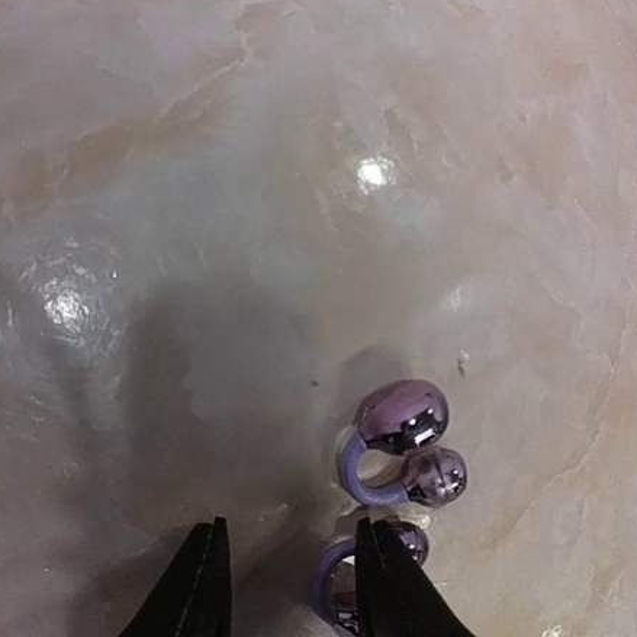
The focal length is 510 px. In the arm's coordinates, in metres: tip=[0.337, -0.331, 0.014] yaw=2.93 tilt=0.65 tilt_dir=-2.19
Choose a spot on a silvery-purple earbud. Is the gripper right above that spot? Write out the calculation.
Silvery-purple earbud: pixel (405, 415)
Going straight down, the gripper lands at: (283, 532)
Offset right in the image ≈ 0.021 m
Offset up in the image ≈ 0.025 m
Image right, in the arm's axes = (cos(yaw), sin(yaw)) = (cos(2.93), sin(2.93)) = (-0.978, 0.210)
Image up, in the arm's axes = (-sin(yaw), cos(yaw)) = (-0.210, -0.978)
Move = offset right × image right + offset up × image up = 0.021 × (-0.978, 0.210) + 0.025 × (-0.210, -0.978) = (-0.026, -0.020) m
Goal = tip + move = (0.337, -0.331) + (-0.026, -0.020) = (0.311, -0.351) m
Length of the move = √((-0.026)² + (-0.020)²) = 0.033 m
Lined up (within 0.02 m)? 0.033 ≥ 0.02, so no
